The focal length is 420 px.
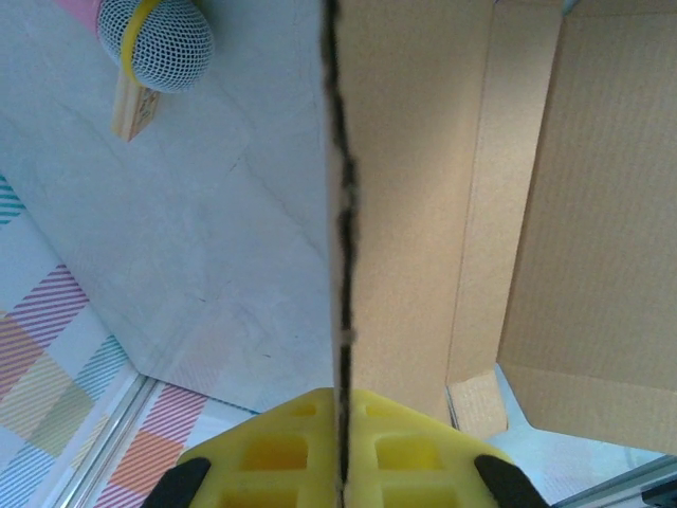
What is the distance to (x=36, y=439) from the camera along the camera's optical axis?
55.1cm

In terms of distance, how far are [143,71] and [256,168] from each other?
0.104 metres

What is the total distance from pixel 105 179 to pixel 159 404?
1.752 ft

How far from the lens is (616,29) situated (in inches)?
6.86

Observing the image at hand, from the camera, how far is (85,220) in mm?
417

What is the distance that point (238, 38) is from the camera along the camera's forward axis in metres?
0.232

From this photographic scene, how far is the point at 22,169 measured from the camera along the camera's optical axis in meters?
0.385

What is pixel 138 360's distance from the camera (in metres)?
0.686

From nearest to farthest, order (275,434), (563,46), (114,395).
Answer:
(275,434) → (563,46) → (114,395)

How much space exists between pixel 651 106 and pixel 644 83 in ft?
0.035

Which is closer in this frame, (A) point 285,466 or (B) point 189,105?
(A) point 285,466

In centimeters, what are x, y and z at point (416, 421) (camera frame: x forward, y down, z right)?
(7.4, 3.0, 1.5)

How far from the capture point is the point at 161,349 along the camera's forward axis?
617 millimetres

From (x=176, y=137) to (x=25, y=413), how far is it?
45.3cm

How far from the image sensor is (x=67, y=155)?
1.150 ft

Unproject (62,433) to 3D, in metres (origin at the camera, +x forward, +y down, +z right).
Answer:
(0.597, 0.258, -0.393)

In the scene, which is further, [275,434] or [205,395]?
[205,395]
